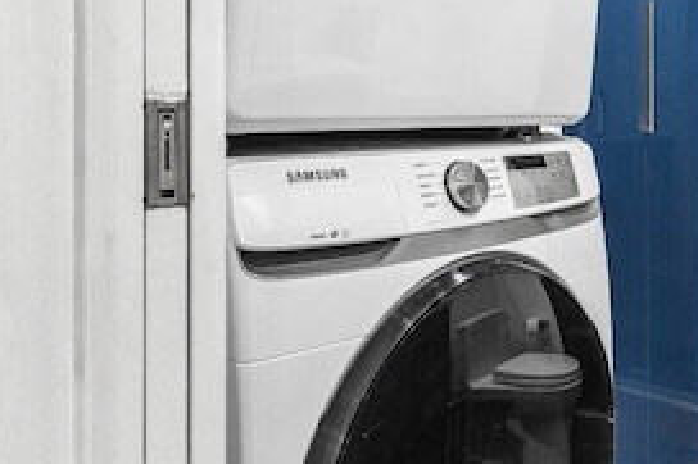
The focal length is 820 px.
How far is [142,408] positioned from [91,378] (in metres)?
0.05

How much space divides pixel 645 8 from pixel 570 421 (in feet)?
3.74

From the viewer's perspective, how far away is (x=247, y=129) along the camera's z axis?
796mm

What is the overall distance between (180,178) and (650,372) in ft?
5.27

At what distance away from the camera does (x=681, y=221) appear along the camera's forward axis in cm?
203

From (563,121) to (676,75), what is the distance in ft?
3.25

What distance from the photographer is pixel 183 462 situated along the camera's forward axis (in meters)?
0.73

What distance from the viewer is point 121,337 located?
681mm

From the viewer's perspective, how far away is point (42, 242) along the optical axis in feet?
2.11

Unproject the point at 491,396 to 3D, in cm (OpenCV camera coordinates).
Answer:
(17, 19, 99)

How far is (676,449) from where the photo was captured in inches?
82.4

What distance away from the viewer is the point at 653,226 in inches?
76.4

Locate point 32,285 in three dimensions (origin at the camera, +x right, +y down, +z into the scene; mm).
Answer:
(-222, 34, 645)

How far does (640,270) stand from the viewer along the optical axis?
6.29 ft

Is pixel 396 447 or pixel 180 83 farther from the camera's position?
pixel 396 447

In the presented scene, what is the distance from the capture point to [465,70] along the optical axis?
0.94 m

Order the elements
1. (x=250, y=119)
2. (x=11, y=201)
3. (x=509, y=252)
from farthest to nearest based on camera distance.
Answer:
1. (x=509, y=252)
2. (x=250, y=119)
3. (x=11, y=201)

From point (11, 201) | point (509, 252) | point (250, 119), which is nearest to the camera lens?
point (11, 201)

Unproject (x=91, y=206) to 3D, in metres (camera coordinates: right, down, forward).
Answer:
(-0.19, -0.02, 0.66)

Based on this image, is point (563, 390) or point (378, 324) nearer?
point (378, 324)

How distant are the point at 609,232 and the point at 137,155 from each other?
4.48 feet

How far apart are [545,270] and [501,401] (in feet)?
0.54

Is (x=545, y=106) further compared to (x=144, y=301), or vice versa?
(x=545, y=106)
